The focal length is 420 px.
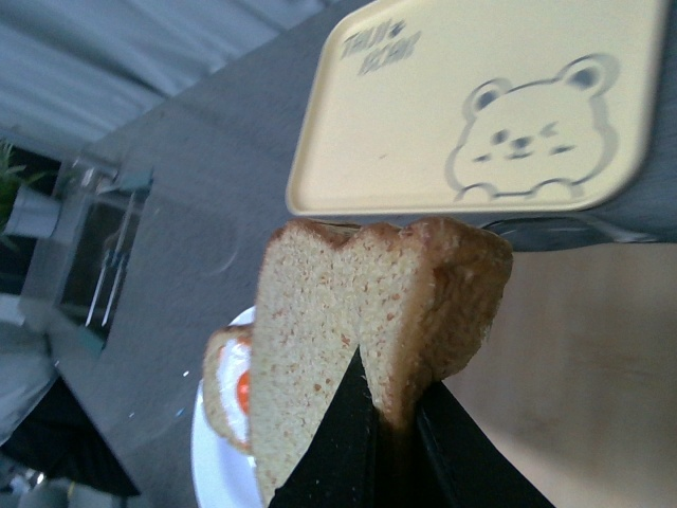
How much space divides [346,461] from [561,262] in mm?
191

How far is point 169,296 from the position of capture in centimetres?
62.3

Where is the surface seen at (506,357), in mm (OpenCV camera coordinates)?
(89, 52, 223)

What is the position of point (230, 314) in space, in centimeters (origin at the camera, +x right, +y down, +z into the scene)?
(-12.4, 6.3, 47.8)

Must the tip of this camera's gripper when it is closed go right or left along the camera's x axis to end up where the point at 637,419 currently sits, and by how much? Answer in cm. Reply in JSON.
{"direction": "right", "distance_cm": 11.9}

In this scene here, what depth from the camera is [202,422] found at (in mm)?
401

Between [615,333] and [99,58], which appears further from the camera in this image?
[99,58]

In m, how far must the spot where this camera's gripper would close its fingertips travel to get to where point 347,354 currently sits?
0.007

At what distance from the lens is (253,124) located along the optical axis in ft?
1.792

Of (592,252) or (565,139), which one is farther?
(565,139)

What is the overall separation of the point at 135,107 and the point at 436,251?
108.4 cm

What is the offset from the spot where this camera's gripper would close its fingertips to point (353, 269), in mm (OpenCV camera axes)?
(-4, -20, 0)

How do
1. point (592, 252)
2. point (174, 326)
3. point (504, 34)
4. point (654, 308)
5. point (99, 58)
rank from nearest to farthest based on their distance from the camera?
point (654, 308) → point (592, 252) → point (504, 34) → point (174, 326) → point (99, 58)

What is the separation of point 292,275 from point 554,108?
0.204m

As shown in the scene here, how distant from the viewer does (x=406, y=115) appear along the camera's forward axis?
0.340 meters

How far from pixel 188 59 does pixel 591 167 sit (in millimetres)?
659

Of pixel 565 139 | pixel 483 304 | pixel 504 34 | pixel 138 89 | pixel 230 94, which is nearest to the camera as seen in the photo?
pixel 483 304

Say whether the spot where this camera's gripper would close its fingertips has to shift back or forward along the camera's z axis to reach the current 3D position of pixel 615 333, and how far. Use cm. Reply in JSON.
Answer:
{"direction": "forward", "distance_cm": 9.0}

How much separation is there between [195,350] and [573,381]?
17.15 inches

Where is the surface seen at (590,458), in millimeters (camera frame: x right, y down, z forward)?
(112, 89, 186)

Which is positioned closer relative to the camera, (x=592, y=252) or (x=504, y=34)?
(x=592, y=252)

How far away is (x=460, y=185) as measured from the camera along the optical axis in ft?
0.934

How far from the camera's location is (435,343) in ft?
0.253

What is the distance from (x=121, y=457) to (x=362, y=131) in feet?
1.862

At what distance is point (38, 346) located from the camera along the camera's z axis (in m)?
1.048

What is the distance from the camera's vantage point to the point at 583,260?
20.8 centimetres

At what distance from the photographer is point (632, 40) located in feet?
0.745
